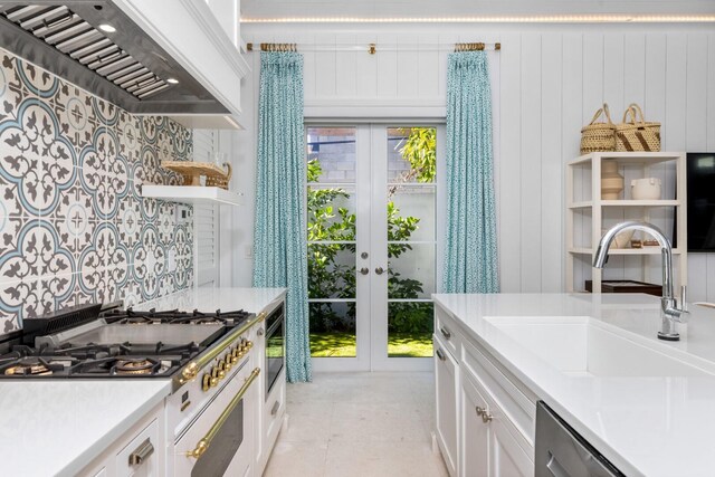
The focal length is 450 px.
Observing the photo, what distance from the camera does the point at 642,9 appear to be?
3.48 metres

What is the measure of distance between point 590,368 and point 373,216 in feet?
7.72

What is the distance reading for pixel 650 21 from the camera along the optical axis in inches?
141

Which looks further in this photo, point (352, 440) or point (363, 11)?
point (363, 11)

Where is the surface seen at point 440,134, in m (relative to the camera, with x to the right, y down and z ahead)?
(0.71, -0.89, 3.81)

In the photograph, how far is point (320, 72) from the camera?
3.66m

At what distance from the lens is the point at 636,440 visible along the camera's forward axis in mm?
710

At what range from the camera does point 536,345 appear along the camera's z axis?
5.78ft

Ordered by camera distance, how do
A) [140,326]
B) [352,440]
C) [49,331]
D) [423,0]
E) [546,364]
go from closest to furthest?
[546,364], [49,331], [140,326], [352,440], [423,0]

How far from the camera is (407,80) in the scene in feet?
12.0

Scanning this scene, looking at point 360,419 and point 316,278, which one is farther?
point 316,278

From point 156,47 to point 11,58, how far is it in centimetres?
44

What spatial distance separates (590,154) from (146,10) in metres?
3.09

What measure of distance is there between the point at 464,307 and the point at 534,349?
14.5 inches

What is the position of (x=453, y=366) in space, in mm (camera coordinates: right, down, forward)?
(420, 565, 1959)

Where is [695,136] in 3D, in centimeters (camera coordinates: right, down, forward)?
(277, -83, 365)

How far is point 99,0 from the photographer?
1.05 meters

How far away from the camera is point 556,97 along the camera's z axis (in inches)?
144

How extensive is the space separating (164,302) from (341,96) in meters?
2.19

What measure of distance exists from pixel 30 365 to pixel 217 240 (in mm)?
2574

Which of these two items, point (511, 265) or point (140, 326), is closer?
point (140, 326)

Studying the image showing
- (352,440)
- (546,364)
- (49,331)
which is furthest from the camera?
(352,440)

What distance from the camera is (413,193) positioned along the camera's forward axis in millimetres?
3830
